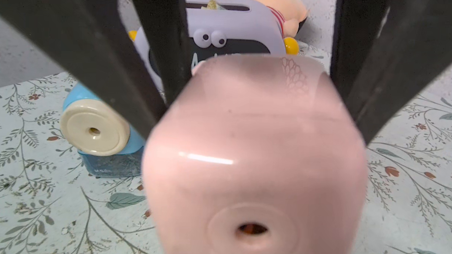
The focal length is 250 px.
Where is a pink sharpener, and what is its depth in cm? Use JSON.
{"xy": [255, 169], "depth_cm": 5.1}
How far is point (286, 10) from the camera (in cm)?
47.0
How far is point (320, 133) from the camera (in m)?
0.054
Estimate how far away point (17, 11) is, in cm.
4.2
